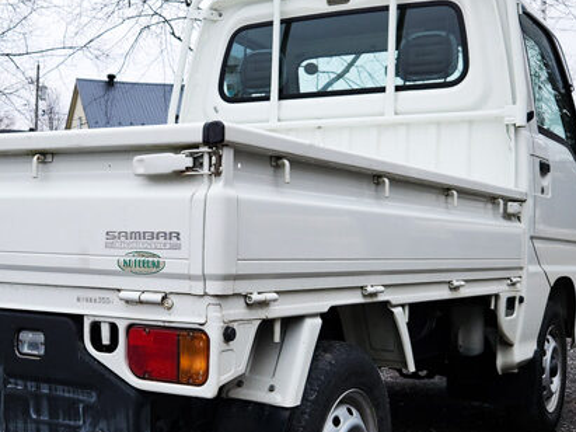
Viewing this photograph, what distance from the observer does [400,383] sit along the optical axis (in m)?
6.95

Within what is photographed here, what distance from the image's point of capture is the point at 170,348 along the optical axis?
235 cm

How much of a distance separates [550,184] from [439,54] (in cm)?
95

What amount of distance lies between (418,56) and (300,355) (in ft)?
8.40

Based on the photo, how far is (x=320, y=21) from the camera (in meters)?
4.97

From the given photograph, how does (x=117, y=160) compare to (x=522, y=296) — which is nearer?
(x=117, y=160)

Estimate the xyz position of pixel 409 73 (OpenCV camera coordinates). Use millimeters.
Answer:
(645, -760, 4753)

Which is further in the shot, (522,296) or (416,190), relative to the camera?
(522,296)

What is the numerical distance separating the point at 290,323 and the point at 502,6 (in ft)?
8.58

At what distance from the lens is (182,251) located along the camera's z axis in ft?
7.59

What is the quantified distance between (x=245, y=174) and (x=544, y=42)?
3.45m

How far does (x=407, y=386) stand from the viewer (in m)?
6.83

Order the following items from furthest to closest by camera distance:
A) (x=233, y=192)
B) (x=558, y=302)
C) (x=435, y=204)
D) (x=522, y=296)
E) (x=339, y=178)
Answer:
(x=558, y=302)
(x=522, y=296)
(x=435, y=204)
(x=339, y=178)
(x=233, y=192)

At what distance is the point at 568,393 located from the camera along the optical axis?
22.1 feet

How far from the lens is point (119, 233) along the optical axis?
7.92 feet

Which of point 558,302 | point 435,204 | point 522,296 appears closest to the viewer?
point 435,204

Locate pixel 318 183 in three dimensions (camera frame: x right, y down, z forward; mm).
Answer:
(96, -104, 2792)

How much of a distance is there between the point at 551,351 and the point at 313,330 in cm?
295

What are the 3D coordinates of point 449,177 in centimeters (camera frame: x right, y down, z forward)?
(64, -15, 354)

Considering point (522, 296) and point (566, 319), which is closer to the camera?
point (522, 296)

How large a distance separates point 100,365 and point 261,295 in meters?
0.50

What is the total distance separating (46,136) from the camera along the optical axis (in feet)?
8.37

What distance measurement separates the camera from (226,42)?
522cm
